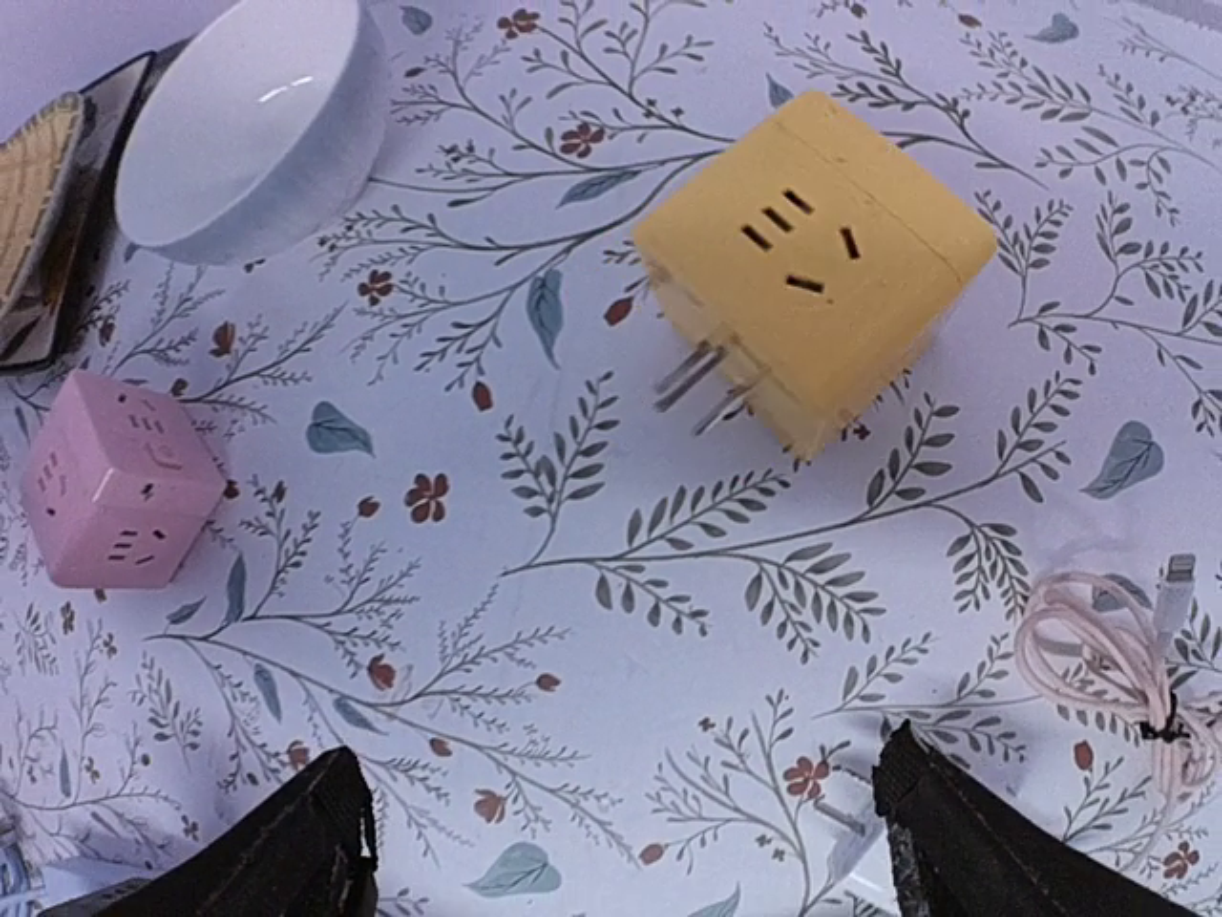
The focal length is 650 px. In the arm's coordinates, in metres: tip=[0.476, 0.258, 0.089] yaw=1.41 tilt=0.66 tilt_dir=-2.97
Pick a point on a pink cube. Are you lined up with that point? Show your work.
Pink cube: pixel (121, 486)
Where the gripper would land if lowered vertically: (693, 690)
Offset right in the image ≈ -0.177 m
Offset up in the image ≈ 0.058 m
Image right, in the arm's axes = (cos(yaw), sin(yaw)) = (cos(1.41), sin(1.41)) = (0.160, 0.987)
Image up, in the arm's axes = (-sin(yaw), cos(yaw)) = (-0.987, 0.160)
Move = offset right × image right + offset up × image up = -0.177 × (0.160, 0.987) + 0.058 × (-0.987, 0.160) = (-0.086, -0.165) m
Goal = tip + move = (0.476, 0.258) + (-0.086, -0.165) = (0.390, 0.093) m
Length of the move = √((-0.086)² + (-0.165)²) = 0.186 m
Lined up (within 0.02 m)? 0.186 ≥ 0.02, so no
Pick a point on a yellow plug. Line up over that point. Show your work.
Yellow plug: pixel (812, 256)
Where the gripper would land if lowered vertically: (693, 690)
Offset right in the image ≈ 0.036 m
Offset up in the image ≈ 0.095 m
Image right, in the arm's axes = (cos(yaw), sin(yaw)) = (cos(1.41), sin(1.41)) = (0.160, 0.987)
Image up, in the arm's axes = (-sin(yaw), cos(yaw)) = (-0.987, 0.160)
Move = offset right × image right + offset up × image up = 0.036 × (0.160, 0.987) + 0.095 × (-0.987, 0.160) = (-0.088, 0.051) m
Goal = tip + move = (0.476, 0.258) + (-0.088, 0.051) = (0.388, 0.309) m
Length of the move = √((-0.088)² + 0.051²) = 0.102 m
Lined up to begin with (within 0.02 m)? 0.102 ≥ 0.02, so no
